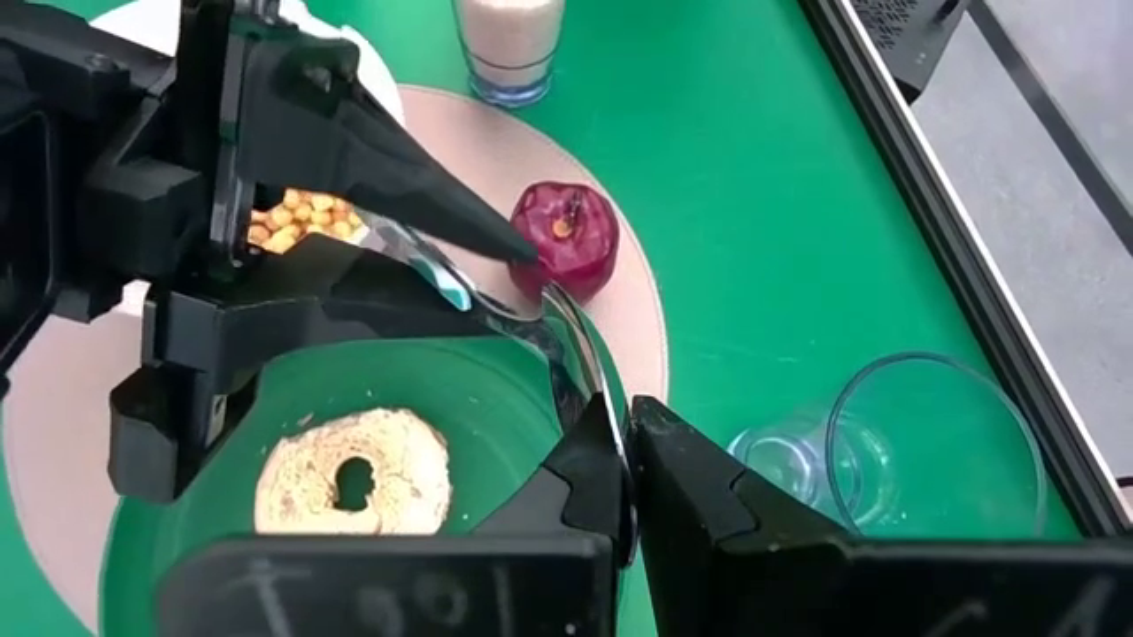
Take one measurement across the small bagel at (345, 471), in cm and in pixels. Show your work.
True span ≈ 9.6 cm
Edges: (262, 471), (447, 471)
Span in pixels = 447 − 262 = 185 px
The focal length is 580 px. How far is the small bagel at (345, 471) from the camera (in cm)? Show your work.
Depth = focal length × true span ÷ span in pixels = 580 × 9.6 ÷ 185 = 30.1 cm
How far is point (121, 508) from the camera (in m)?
0.275
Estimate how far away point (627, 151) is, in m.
0.407
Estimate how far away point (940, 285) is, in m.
0.400
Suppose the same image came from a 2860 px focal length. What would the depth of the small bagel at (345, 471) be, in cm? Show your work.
Depth = focal length × true span ÷ span in pixels = 2860 × 9.6 ÷ 185 = 148.4 cm
